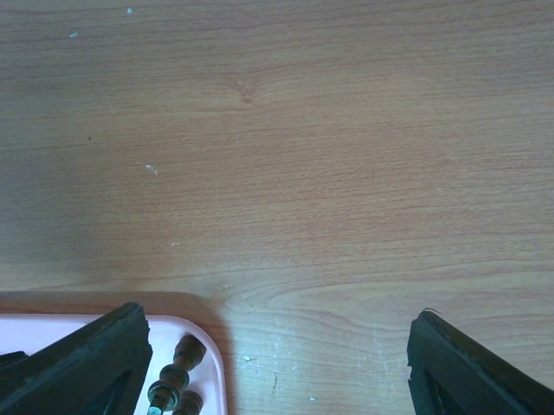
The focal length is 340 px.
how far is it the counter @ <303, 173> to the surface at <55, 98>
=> The counter @ <303, 173> and the surface at <55, 98> sit about 15.0 cm from each other.
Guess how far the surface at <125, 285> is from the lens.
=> The picture puts the surface at <125, 285> at a depth of 21.1 cm.
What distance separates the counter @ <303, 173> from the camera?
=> Looking through the camera, the counter @ <303, 173> is about 18.7 cm away.
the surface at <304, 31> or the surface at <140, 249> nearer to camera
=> Looking at the surface at <304, 31> and the surface at <140, 249>, the camera sits closer to the surface at <304, 31>.
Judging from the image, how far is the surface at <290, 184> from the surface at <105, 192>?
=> Measured point to point, the surface at <290, 184> and the surface at <105, 192> are 11.1 cm apart.
